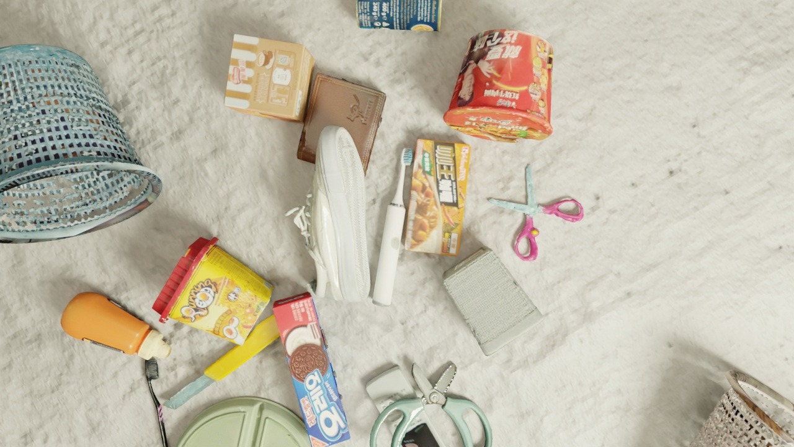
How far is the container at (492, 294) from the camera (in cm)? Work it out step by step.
Opposite edges: (462, 260), (515, 337)
True span across the view ≈ 12.5 cm
Span in pixels = √((515 - 462)² + (337 - 260)²) = 93 px
Focal length ≈ 570 px
Depth = focal length × true span / span in pixels = 570 × 12.5 / 93 = 76.6 cm
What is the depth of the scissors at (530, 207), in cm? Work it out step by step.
Opposite edges: (518, 257), (580, 203)
True span across the view ≈ 11.4 cm
Span in pixels = √((580 - 518)² + (257 - 203)²) = 82 px
Depth = focal length × true span / span in pixels = 570 × 11.4 / 82 = 79.2 cm
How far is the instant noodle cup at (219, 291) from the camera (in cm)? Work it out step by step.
Opposite edges: (215, 237), (164, 321)
True span across the view ≈ 13.3 cm
Span in pixels = √((215 - 164)² + (321 - 237)²) = 98 px
Depth = focal length × true span / span in pixels = 570 × 13.3 / 98 = 77.4 cm
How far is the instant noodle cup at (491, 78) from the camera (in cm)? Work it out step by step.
Opposite edges: (502, 29), (503, 141)
True span across the view ≈ 14.3 cm
Span in pixels = √((503 - 502)² + (141 - 29)²) = 112 px
Depth = focal length × true span / span in pixels = 570 × 14.3 / 112 = 72.8 cm
